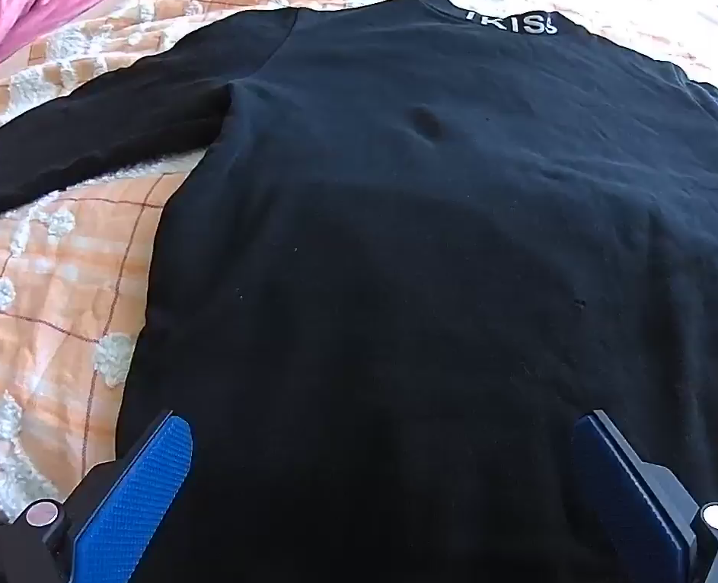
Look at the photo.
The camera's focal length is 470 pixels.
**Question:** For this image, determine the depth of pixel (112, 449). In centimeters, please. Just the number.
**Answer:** 16.5

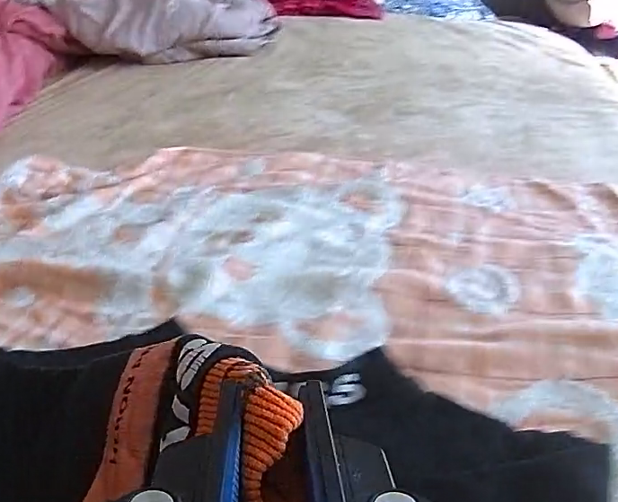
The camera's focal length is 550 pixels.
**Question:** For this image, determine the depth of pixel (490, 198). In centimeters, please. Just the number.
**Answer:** 56.1

